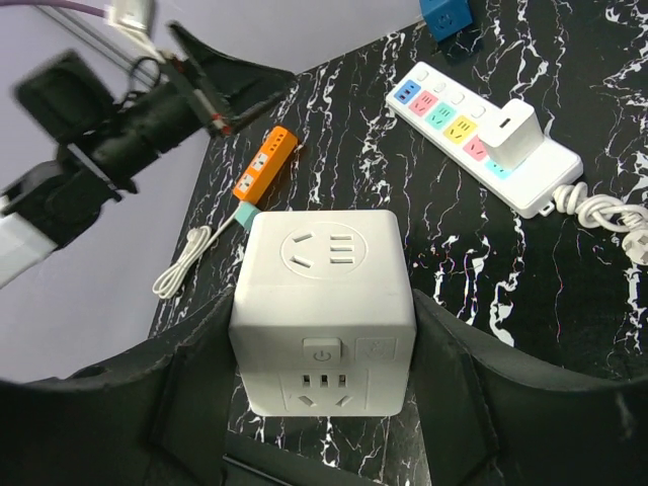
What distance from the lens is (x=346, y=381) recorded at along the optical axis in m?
0.136

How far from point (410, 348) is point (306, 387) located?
40 mm

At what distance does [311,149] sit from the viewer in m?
0.728

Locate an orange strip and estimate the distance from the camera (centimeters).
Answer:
[265,163], 74.3 centimeters

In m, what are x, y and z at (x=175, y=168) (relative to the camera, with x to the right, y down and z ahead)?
(-0.375, -0.194, 0.973)

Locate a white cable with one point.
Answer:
[187, 265]

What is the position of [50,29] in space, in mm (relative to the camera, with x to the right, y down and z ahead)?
(-547, -428, 772)

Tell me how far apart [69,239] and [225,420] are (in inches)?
13.24

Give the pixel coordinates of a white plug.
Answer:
(511, 133)

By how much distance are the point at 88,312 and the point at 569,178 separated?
867 mm

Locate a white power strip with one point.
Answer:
(476,133)

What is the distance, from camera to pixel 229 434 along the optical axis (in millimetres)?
600

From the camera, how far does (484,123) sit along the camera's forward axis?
488 mm

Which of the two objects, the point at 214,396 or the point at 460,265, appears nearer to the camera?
the point at 214,396

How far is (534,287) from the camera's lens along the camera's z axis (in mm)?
415

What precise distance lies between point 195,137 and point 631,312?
3.190 feet

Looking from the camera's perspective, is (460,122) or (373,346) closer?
(373,346)

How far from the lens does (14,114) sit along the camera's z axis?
2.381 feet

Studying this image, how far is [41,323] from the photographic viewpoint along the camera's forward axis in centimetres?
74.2

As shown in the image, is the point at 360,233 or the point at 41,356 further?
the point at 41,356

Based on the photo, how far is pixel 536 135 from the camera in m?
0.420

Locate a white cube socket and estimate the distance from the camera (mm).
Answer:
[324,305], 123 mm
